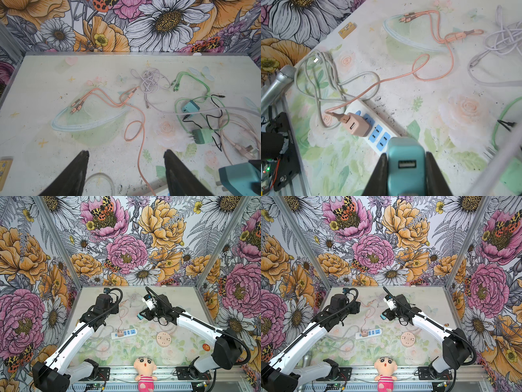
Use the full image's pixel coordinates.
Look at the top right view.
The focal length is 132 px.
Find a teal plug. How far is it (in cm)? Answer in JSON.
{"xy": [406, 161], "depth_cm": 8.1}
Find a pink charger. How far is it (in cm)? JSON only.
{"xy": [356, 126], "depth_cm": 24.8}
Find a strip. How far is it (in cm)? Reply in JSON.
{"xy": [379, 130], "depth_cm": 28.1}
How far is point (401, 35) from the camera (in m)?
0.407
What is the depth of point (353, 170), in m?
0.294
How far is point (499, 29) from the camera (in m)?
0.319
